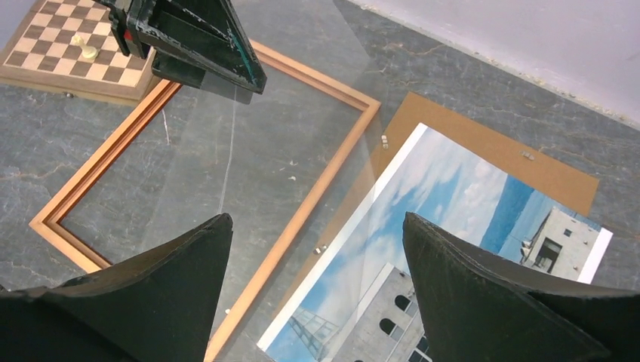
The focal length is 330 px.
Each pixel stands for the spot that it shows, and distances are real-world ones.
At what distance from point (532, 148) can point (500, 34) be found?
192 mm

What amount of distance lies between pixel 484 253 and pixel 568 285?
0.088 ft

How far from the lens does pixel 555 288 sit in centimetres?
6.4

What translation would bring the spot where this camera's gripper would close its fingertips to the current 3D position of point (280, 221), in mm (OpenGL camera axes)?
(-53, -39, -317)

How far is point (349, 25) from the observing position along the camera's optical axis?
590 millimetres

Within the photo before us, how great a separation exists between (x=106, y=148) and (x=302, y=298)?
37.3 centimetres

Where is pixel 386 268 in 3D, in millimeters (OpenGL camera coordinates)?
(91, -114, -434)

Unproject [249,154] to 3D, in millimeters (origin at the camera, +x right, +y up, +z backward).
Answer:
(-107, 42, -505)

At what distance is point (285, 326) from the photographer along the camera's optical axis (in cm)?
41.4

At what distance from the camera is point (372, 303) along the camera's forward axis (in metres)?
0.420

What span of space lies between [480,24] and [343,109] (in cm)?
26.4

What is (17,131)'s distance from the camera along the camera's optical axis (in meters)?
0.539

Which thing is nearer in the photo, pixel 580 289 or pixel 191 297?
pixel 580 289

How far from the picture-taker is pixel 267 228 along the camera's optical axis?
463mm

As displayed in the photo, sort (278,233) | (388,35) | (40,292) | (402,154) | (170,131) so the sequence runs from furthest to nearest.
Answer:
(388,35) → (170,131) → (402,154) → (278,233) → (40,292)

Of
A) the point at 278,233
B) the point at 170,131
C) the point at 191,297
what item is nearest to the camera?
the point at 191,297

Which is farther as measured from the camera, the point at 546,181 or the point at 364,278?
the point at 546,181

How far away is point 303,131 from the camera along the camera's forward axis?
51.6cm

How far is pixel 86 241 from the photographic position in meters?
0.467

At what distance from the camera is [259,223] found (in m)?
0.466

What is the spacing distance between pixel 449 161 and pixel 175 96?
457 millimetres

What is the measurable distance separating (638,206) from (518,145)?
0.174 meters

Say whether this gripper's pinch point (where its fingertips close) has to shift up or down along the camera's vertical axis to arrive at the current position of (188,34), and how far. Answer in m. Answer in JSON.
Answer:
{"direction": "up", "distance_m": 0.112}

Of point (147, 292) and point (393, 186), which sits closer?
point (147, 292)

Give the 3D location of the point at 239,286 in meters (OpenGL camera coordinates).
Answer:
(-0.106, -0.139, -0.436)

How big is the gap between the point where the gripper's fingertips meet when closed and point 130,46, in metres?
0.178

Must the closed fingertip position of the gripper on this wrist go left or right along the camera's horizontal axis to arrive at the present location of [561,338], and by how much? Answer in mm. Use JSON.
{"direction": "right", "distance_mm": 42}
